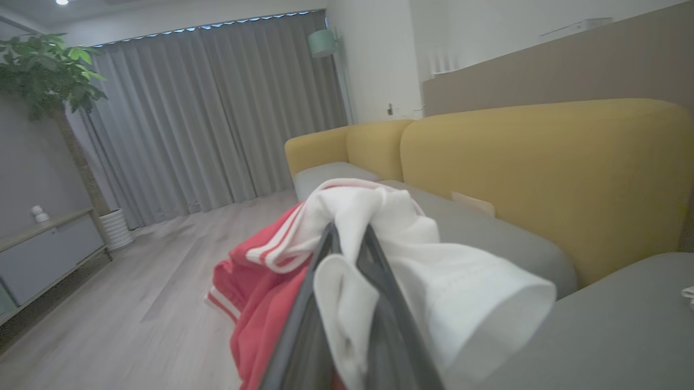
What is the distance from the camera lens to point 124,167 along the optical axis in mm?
3135

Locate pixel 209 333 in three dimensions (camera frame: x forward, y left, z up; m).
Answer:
(1.168, 0.620, -0.571)

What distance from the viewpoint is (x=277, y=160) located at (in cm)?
361.2

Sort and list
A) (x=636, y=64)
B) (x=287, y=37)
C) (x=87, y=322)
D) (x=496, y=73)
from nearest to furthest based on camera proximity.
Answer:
(x=636, y=64), (x=496, y=73), (x=87, y=322), (x=287, y=37)

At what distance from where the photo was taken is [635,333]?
0.374 meters

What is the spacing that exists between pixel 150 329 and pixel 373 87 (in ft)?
8.109

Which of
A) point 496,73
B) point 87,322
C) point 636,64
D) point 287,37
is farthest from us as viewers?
point 287,37

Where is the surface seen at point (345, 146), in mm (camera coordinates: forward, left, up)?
(2806, 22, 636)

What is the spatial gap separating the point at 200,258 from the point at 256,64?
2.491m

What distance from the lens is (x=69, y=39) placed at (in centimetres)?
260.8

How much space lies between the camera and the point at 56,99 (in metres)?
2.208

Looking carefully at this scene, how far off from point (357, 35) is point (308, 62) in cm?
106.1

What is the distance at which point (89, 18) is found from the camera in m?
2.612

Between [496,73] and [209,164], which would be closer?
[496,73]

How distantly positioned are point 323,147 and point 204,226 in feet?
4.969

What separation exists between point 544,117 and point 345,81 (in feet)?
9.590

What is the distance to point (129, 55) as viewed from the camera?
2.858 m

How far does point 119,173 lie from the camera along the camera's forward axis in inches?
123.28

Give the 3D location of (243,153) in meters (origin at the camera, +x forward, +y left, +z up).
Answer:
(3.467, 1.358, 0.697)

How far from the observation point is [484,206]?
1005 mm

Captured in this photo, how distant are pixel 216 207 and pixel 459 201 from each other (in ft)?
10.688

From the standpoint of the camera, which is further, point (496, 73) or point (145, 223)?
point (145, 223)

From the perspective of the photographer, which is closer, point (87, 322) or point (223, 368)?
point (223, 368)
